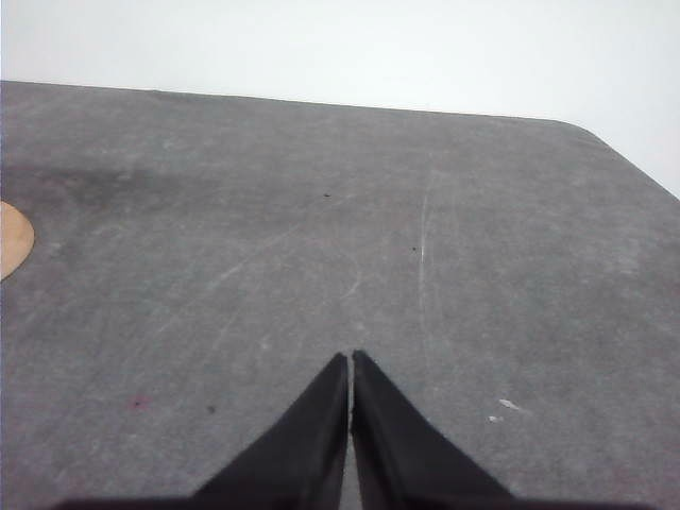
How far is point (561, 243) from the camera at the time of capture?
413 mm

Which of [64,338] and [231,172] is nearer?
[64,338]

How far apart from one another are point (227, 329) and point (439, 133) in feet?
1.440

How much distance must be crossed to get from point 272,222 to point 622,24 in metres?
0.556

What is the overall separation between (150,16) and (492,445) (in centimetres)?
64.4

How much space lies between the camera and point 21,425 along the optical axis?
0.226 meters

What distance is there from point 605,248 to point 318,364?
0.930 feet

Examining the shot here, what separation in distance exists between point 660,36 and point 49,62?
82.1 cm

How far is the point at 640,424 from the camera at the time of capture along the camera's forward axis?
0.258 metres

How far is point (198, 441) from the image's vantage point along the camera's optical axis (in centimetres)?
22.7

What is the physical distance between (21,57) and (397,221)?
58.2cm

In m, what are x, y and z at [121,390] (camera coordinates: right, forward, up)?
(-0.117, 0.248, -0.070)

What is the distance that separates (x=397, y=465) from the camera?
73mm

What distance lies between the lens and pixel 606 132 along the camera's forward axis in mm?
713

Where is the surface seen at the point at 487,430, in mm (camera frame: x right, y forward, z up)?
(70, 246, -90)

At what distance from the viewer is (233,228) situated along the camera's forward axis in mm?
387

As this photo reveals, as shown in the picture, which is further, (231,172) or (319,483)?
(231,172)

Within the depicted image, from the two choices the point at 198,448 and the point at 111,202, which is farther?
the point at 111,202

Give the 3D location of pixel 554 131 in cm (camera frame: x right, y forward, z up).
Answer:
(28.9, 68.1, 17.3)

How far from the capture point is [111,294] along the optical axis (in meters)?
0.308

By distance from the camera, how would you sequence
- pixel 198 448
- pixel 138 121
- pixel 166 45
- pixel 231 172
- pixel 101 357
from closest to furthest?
pixel 198 448 → pixel 101 357 → pixel 231 172 → pixel 138 121 → pixel 166 45

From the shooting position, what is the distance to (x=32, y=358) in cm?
26.0

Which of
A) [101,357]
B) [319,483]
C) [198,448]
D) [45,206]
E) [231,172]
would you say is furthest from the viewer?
[231,172]
